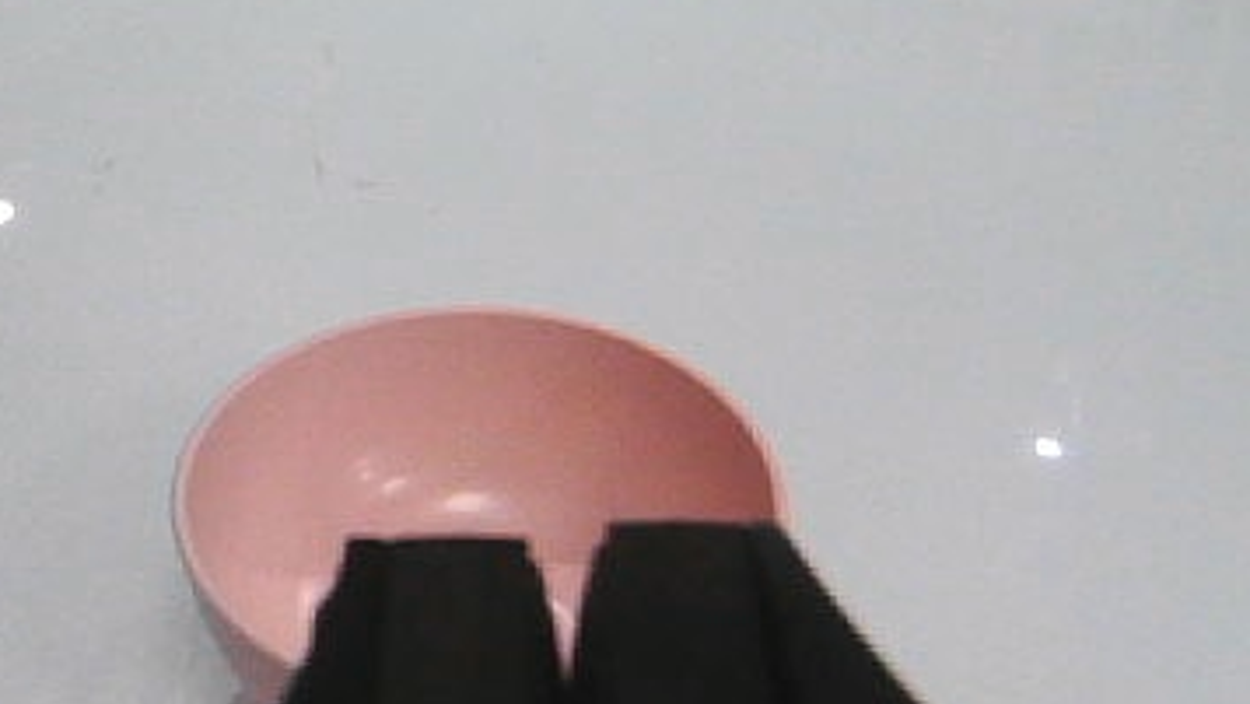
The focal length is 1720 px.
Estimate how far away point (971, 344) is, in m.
0.540
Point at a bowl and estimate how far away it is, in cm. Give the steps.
Position in the image: (463, 439)
Endpoints: (178, 537), (761, 436)
Size in the image = sqrt((761 - 178)^2 + (537 - 436)^2) = 592 px
True size ≈ 13.6 cm
Distance from the camera = focal length * true size / size in the image = 1720 * 13.6 / 592 = 39.5 cm
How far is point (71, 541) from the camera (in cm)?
44.2
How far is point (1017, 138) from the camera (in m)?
0.663
